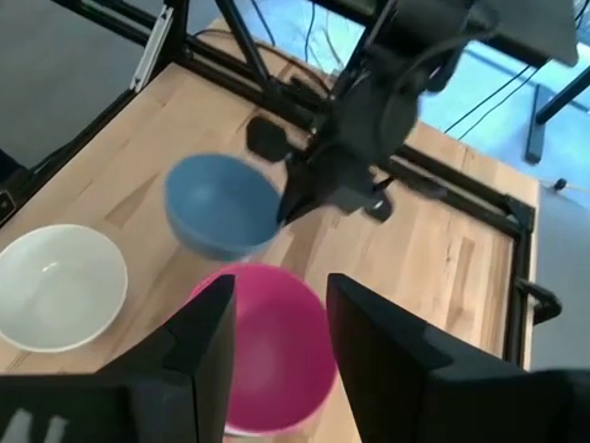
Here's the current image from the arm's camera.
move needed by the fingertips to reach the white bowl seen at <53, 295>, gripper frame
Use a full sentence.
=> Relative to the gripper's fingertips, the white bowl seen at <53, 295> is positioned 24.4 cm left, 19.5 cm down and 31.8 cm forward.
How far ahead of the fingertips, along the approach axis, is the magenta bowl seen at <283, 364>? Use a full sentence.
=> The fingertips would come level with the magenta bowl seen at <283, 364> after a forward move of 20.5 cm.
What is the current distance between the fingertips and the blue bowl seen at <220, 195>? Use a full sentence.
=> The distance from the fingertips to the blue bowl seen at <220, 195> is 40.2 cm.
Report the magenta bowl seen at <283, 364>'s offset above or below the gripper's aim line in the gripper's frame. Use a full sentence.
=> On the wrist cam picture, the magenta bowl seen at <283, 364> is away from where the fingers aim, vertically, by 20.0 cm down.
